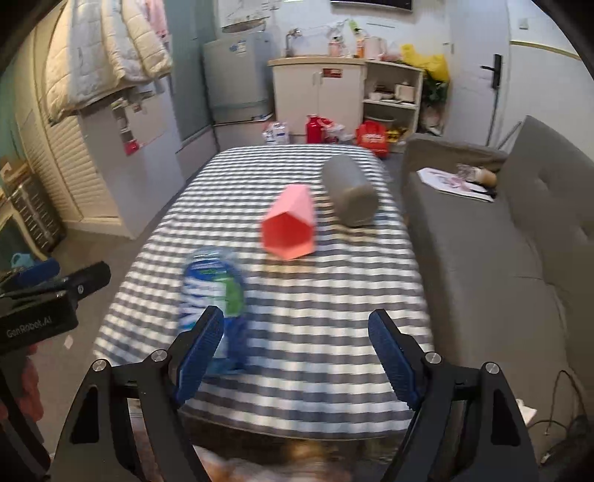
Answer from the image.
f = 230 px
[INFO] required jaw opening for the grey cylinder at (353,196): 6 cm
